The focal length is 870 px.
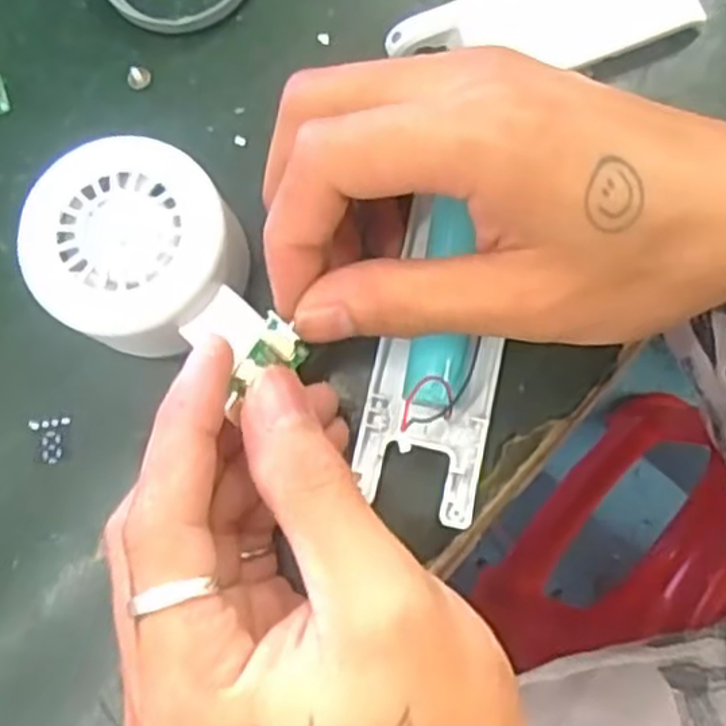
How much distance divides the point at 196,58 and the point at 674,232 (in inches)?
7.06

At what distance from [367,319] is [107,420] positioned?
0.101m

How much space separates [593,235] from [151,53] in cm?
18.0

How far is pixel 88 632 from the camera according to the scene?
27.6 centimetres

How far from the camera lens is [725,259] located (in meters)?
0.225

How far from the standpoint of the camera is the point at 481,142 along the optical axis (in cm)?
20.5

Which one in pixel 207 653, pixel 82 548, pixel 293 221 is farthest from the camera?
pixel 82 548

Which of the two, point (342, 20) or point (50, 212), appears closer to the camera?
point (50, 212)

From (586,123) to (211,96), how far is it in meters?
0.145

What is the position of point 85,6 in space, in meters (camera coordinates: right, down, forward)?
(-0.101, -0.130, 0.305)

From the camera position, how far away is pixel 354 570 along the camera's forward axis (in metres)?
0.213

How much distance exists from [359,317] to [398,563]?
64 millimetres

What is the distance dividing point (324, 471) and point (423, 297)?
52mm

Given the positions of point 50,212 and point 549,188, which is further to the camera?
point 50,212

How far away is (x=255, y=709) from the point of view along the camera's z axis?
19.9 cm

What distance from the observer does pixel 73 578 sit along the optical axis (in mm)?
277

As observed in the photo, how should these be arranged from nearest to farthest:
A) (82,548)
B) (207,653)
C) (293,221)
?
(207,653) → (293,221) → (82,548)

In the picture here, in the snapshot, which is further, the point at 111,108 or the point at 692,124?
the point at 111,108

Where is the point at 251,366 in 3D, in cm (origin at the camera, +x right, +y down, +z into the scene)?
(-3.0, 0.0, 23.5)

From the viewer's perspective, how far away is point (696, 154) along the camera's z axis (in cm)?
22.4

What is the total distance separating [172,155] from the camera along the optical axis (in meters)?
0.247

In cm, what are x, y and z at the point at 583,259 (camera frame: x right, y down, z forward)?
(5.5, -2.6, 21.6)

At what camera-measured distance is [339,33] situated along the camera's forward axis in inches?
11.86
